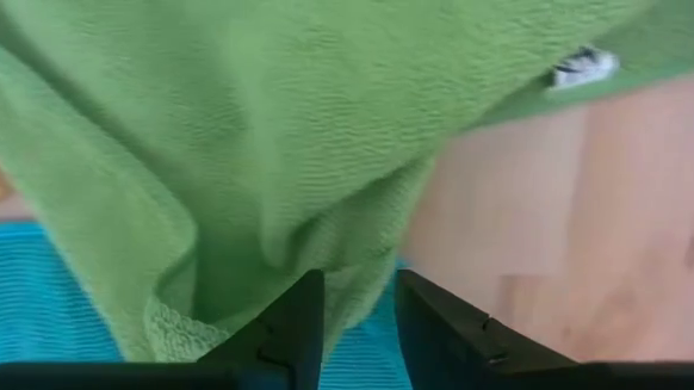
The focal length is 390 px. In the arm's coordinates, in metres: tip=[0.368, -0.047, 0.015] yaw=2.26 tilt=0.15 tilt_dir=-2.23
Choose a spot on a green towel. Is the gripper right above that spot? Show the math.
Green towel: at (214, 132)
Spot straight below the gripper: (360, 275)
Error right in the image ≈ -0.044 m
Error up in the image ≈ 0.041 m
Image right, in the arm's axes = (cos(yaw), sin(yaw)) = (cos(2.26), sin(2.26)) = (-0.636, 0.772)
Image up, in the arm's axes = (-sin(yaw), cos(yaw)) = (-0.772, -0.636)
Move = error right × image right + error up × image up = -0.044 × (-0.636, 0.772) + 0.041 × (-0.772, -0.636) = (-0.004, -0.060) m
Goal = tip + move = (0.368, -0.047) + (-0.004, -0.060) = (0.364, -0.107) m
Distance to move = √((-0.004)² + (-0.060)²) = 0.060 m
Lined up (within 0.02 m)? 0.060 ≥ 0.02, so no
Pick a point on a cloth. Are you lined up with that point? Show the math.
Cloth: at (17, 314)
Spot straight below the gripper: (360, 275)
Error right in the image ≈ -0.120 m
Error up in the image ≈ -0.022 m
Image right, in the arm's axes = (cos(yaw), sin(yaw)) = (cos(2.26), sin(2.26)) = (-0.636, 0.772)
Image up, in the arm's axes = (-sin(yaw), cos(yaw)) = (-0.772, -0.636)
Move = error right × image right + error up × image up = -0.120 × (-0.636, 0.772) + (-0.022) × (-0.772, -0.636) = (0.093, -0.079) m
Goal = tip + move = (0.368, -0.047) + (0.093, -0.079) = (0.461, -0.126) m
Distance to move = √(0.093² + (-0.079)²) = 0.122 m
Lined up (within 0.02 m)? 0.122 ≥ 0.02, so no
